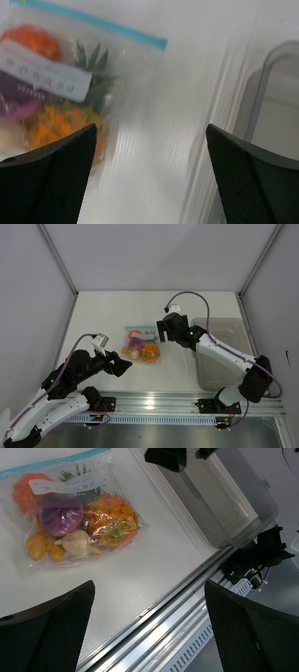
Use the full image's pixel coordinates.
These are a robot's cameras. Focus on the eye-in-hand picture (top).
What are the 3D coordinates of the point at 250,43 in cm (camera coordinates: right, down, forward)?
(18.0, -12.6, 32.7)

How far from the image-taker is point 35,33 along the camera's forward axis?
0.269m

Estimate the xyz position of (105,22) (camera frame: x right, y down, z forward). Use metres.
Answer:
(-0.079, -0.156, 0.313)

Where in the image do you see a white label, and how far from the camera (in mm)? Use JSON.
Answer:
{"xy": [44, 70], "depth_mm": 244}

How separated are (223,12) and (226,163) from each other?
0.310 meters

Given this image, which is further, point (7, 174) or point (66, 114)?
point (66, 114)

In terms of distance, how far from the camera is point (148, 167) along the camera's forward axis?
32.3 cm

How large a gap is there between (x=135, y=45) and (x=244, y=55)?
0.196m

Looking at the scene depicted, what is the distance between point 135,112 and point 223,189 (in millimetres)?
221

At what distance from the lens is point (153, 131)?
0.322m

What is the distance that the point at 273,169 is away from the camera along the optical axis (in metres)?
0.068

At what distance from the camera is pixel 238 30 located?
0.326 meters

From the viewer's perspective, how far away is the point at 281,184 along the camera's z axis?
0.208ft

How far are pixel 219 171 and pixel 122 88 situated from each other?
23.2cm

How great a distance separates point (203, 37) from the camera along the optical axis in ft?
1.058

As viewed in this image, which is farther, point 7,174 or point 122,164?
point 122,164

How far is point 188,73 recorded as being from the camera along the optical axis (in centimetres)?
32.2

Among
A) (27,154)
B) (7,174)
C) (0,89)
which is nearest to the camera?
(7,174)
